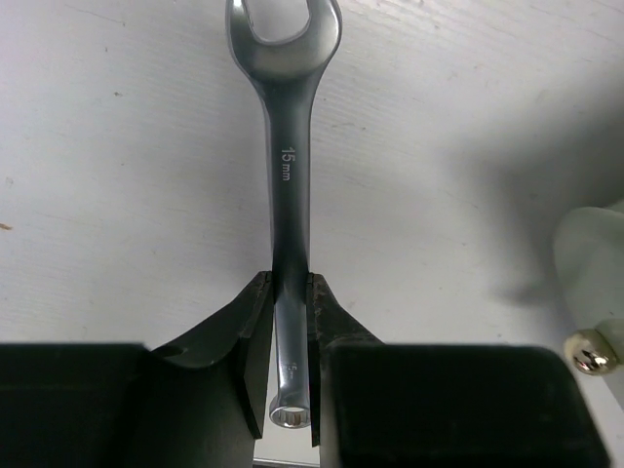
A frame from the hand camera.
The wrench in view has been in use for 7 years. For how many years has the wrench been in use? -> The wrench has been in use for 7 years.
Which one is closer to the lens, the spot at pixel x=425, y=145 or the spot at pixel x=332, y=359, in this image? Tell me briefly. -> That's the spot at pixel x=332, y=359.
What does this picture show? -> It shows a black gripper holding a metal combination wrench above a pale, scuffed surface.
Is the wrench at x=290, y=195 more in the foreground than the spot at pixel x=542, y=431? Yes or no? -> No
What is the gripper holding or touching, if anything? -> The gripper is holding a grey metal wrench.
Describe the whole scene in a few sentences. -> A grey metal combination wrench marked "15 mm" is held between two black gripper fingers, with its open end at the top of the view and its ring end at the bottom. Behind it is a pale, slightly scuffed surface with a few small marks. At the right edge there is a pale, rounded object with a shiny metal piece on it, and a soft shadow nearby.
